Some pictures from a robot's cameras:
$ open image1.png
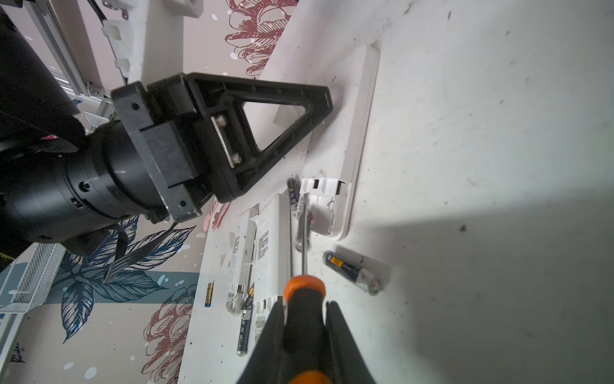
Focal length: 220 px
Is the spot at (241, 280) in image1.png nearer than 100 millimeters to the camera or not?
No
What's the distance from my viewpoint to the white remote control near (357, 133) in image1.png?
137 millimeters
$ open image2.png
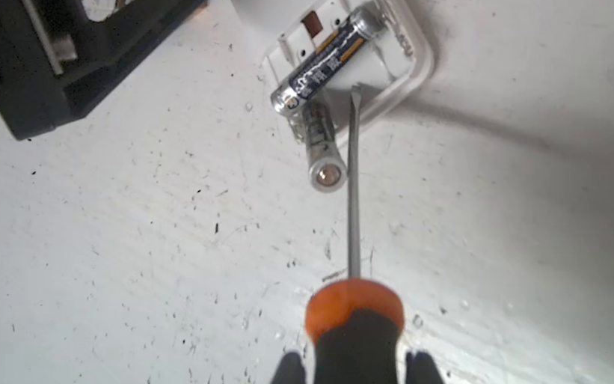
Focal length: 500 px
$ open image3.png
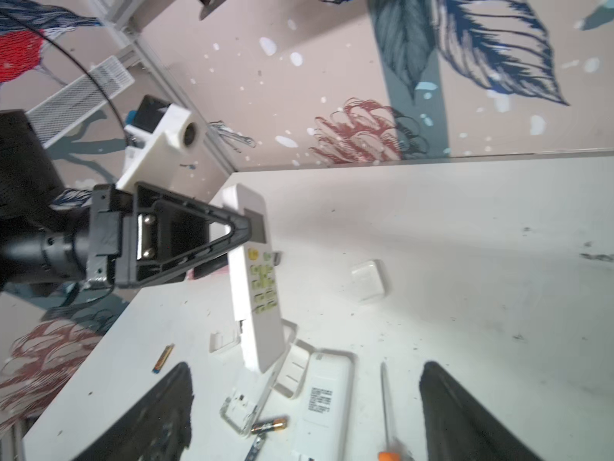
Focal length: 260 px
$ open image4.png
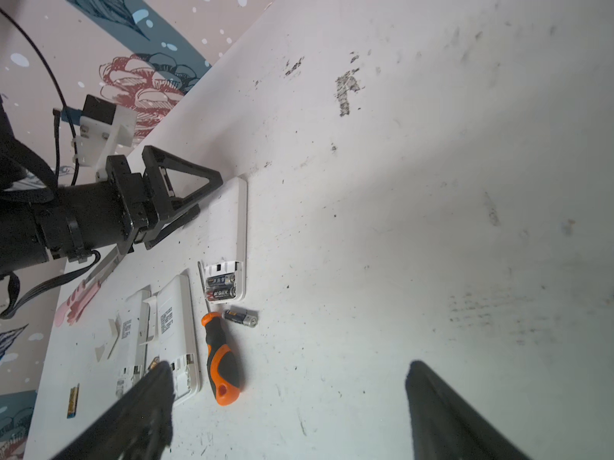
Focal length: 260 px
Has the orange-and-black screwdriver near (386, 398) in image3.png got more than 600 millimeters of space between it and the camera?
No
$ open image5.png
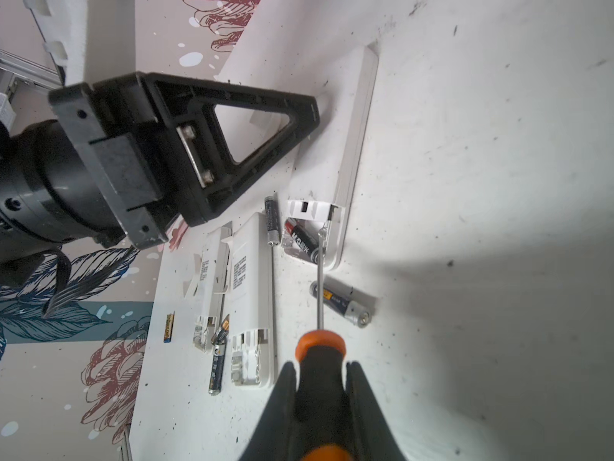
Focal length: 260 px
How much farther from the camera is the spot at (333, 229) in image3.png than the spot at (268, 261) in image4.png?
201 millimeters
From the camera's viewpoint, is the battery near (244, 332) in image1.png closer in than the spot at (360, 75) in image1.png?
No
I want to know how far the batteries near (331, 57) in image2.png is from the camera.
152 millimeters
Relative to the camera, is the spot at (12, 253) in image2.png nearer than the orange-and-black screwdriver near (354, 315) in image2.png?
No
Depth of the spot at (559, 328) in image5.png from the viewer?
72 millimeters
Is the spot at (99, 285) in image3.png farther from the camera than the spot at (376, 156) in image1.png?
Yes
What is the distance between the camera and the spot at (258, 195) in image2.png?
194 millimeters
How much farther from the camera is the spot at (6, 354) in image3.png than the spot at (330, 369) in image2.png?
438 millimeters
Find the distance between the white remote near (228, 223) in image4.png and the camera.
289 millimeters
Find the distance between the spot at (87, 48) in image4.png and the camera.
411 millimeters
